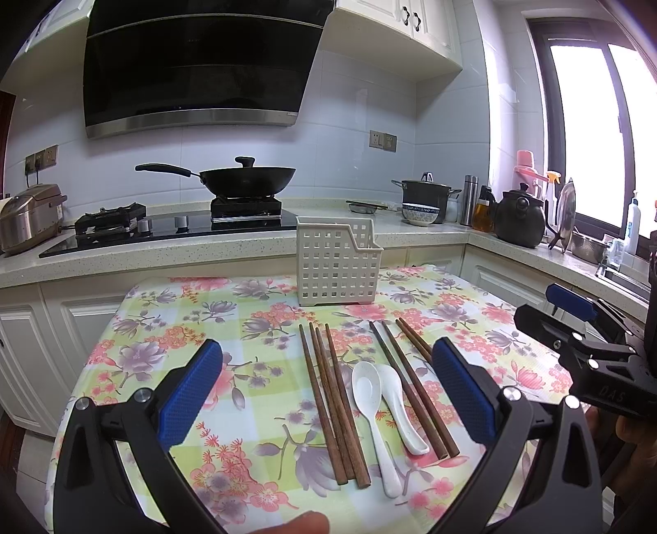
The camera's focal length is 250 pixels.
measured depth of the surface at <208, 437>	181 mm
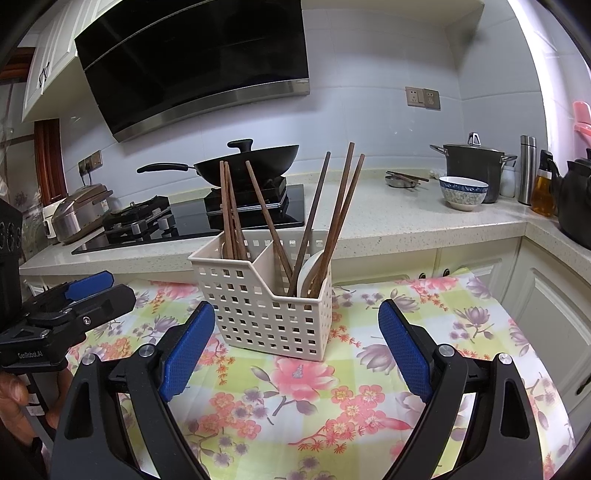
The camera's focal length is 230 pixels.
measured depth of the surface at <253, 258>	308 mm
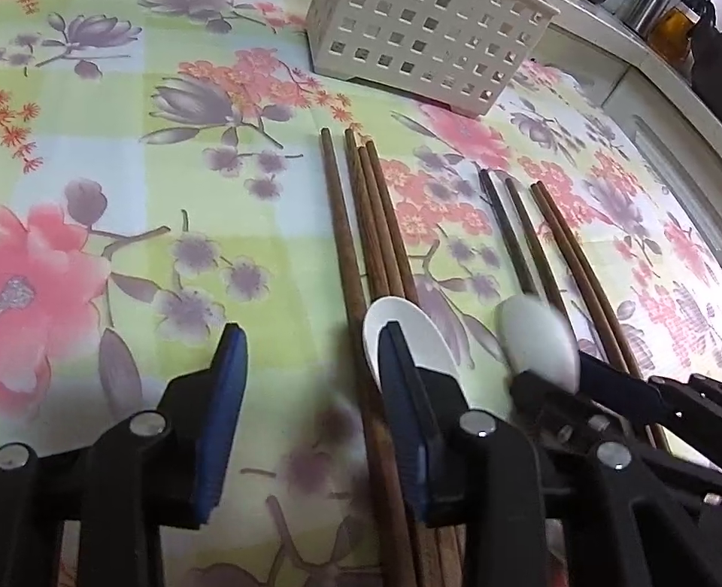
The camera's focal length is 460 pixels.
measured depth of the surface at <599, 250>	302 mm
